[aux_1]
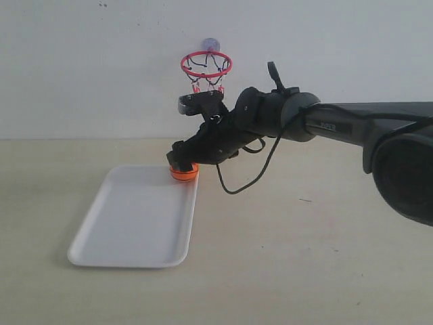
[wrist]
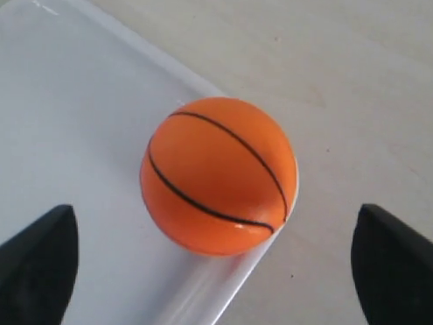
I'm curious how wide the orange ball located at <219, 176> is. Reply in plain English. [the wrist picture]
That'd be about 5.7 centimeters.
